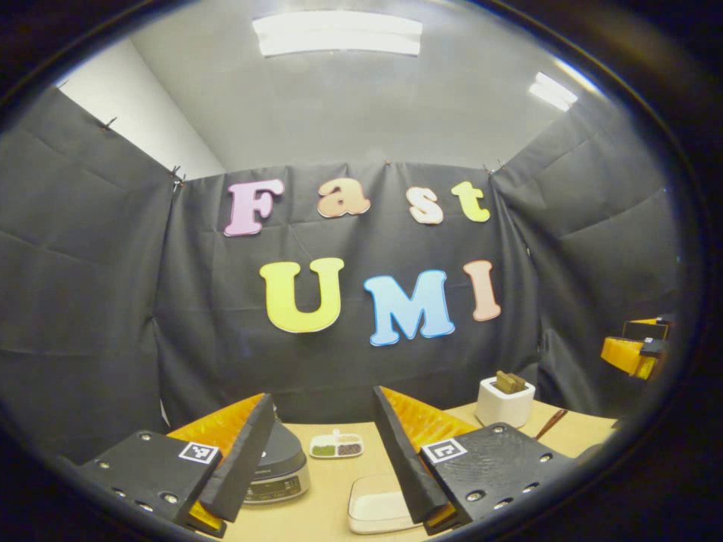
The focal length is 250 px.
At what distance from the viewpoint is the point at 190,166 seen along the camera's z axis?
1.855 meters

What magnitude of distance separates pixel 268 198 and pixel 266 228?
198mm

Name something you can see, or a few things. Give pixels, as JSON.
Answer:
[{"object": "counter", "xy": [329, 482]}, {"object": "rice cooker", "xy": [280, 467]}]

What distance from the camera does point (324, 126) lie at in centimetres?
223.4

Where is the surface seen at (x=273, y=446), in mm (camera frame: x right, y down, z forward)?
(-157, 403, 335)

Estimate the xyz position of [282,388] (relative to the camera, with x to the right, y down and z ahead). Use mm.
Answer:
(-300, 535, 817)

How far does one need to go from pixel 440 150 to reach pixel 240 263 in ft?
9.387

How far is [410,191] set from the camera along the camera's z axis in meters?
1.192

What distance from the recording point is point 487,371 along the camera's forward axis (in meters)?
0.931

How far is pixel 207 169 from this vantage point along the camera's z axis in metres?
2.258

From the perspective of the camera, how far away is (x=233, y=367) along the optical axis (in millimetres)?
805

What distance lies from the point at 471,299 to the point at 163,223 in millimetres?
1598

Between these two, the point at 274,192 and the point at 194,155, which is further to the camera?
the point at 194,155

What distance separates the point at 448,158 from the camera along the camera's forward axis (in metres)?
2.749

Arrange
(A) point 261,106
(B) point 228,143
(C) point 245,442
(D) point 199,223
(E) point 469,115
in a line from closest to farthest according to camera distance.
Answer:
1. (C) point 245,442
2. (D) point 199,223
3. (A) point 261,106
4. (E) point 469,115
5. (B) point 228,143

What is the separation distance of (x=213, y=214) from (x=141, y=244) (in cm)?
41.5

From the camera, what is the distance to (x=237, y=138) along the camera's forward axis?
7.288 feet

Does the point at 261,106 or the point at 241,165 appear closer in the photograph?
the point at 261,106
